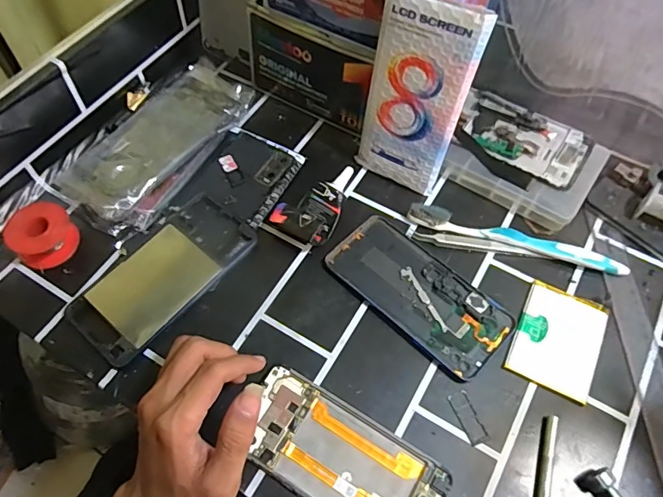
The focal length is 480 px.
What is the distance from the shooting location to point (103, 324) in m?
0.383

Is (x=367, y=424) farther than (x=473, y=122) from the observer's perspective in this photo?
No

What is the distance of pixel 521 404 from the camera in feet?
1.208

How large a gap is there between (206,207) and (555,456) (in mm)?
341

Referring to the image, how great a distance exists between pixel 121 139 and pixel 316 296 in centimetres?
23.4

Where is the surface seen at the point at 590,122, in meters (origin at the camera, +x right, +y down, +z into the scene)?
(0.244, -0.118, 0.484)

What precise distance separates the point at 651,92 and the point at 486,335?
248 millimetres

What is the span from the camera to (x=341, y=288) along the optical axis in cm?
40.7

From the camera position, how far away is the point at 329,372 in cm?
37.1

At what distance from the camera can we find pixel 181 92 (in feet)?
1.564

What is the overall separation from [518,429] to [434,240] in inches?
6.51

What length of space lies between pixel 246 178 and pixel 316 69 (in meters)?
0.123

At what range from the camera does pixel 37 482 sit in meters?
0.955

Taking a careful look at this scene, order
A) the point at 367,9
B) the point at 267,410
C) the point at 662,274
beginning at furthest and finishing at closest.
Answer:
the point at 662,274, the point at 367,9, the point at 267,410

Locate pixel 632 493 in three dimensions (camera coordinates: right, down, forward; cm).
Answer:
(20.7, 17.1, 34.3)

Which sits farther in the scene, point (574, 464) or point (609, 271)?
point (609, 271)

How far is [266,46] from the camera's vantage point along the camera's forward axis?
0.476 metres

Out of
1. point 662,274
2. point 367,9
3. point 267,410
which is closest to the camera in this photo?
point 267,410

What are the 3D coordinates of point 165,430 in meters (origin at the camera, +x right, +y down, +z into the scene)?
(-0.101, 0.110, 0.274)

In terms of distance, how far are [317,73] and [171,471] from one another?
1.199 ft

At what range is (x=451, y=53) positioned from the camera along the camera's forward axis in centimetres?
36.5

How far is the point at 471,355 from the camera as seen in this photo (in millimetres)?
383

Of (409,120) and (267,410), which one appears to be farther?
(409,120)
